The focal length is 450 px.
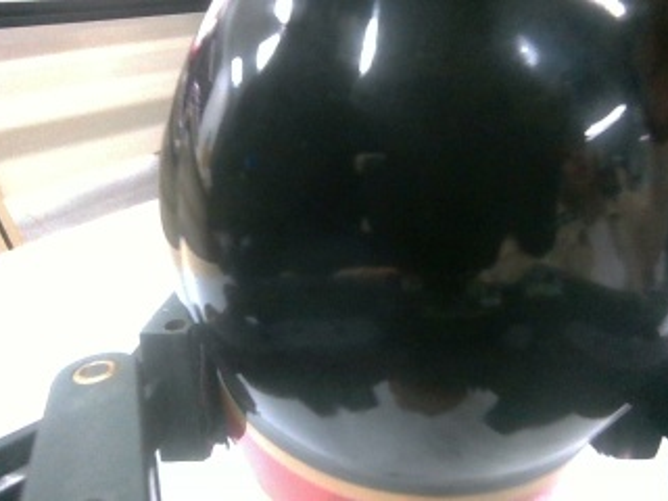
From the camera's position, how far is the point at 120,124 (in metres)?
1.374

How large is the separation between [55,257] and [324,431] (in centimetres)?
32.8

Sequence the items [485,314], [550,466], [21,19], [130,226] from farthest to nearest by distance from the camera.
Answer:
[21,19] → [130,226] → [550,466] → [485,314]

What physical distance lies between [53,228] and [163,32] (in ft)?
2.184

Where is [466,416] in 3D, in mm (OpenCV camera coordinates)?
(18, 22, 60)

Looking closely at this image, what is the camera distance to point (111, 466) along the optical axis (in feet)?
0.179

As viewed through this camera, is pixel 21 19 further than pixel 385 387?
Yes

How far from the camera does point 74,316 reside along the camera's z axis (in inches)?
9.96

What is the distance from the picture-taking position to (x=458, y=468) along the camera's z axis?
0.068m

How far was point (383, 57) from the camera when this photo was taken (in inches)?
1.82

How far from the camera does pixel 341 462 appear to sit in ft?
0.238

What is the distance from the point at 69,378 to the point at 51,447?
15 millimetres

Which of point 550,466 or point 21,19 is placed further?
point 21,19

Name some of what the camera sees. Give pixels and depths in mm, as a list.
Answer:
- bottle [428,197]: 48 mm

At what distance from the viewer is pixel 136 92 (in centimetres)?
136.9

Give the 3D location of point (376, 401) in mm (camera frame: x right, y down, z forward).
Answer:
(6, 20, 61)

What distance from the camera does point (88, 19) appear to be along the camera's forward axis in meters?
0.864

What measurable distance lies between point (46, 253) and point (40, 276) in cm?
3.0
